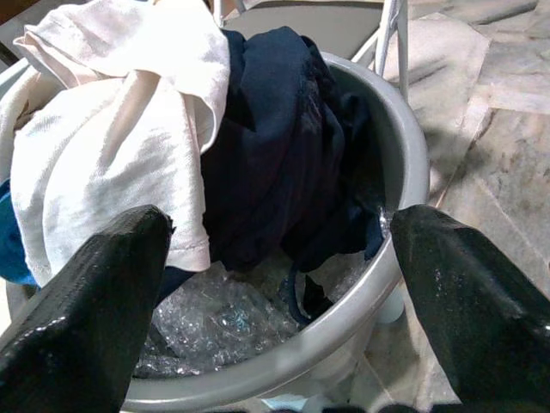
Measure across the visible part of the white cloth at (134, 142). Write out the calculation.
True size: about 8.8 cm
Opposite edges: (15, 142), (212, 142)
Size in pixels = 212 - 15 = 197 px
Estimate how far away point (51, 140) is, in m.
0.15
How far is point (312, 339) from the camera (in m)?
0.16
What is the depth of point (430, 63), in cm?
112.5
